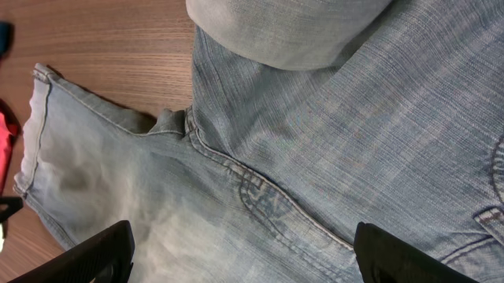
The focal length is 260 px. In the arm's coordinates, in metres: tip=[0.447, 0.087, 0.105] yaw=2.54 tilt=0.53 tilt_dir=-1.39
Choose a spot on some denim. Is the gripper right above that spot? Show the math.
Denim: pixel (309, 152)
Going straight down, the gripper lands at: (306, 177)
Error right in the picture ≈ 0.001 m
Error up in the picture ≈ 0.020 m
Picture right, in the arm's axes = (cos(yaw), sin(yaw)) = (cos(2.54), sin(2.54)) = (-0.824, 0.566)
Picture up, in the arm's axes = (-sin(yaw), cos(yaw)) = (-0.566, -0.824)
Move = error right × picture right + error up × picture up = 0.001 × (-0.824, 0.566) + 0.020 × (-0.566, -0.824) = (-0.012, -0.016) m
Goal = tip + move = (0.447, 0.087) + (-0.012, -0.016) = (0.435, 0.071) m
Length of the move = √((-0.012)² + (-0.016)²) = 0.02000 m
Lined up (within 0.02 m)? 0.02000 ≥ 0.02, so no
